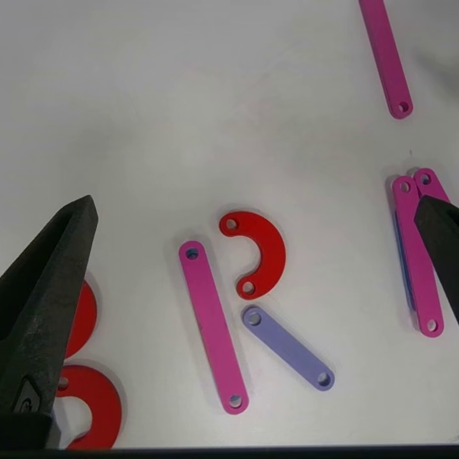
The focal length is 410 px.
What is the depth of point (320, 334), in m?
0.323
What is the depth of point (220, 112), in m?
0.333
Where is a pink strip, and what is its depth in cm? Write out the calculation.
Position in the image: (218, 346)
Edges: (188, 241), (238, 413)
Apparent span = √((238 - 188)² + (413 - 241)²) = 179 px
True span ≈ 13.2 cm
Distance from the camera = focal length · true span / apparent span = 410 · 13.2 / 179 = 30.2 cm
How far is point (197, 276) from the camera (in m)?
0.306
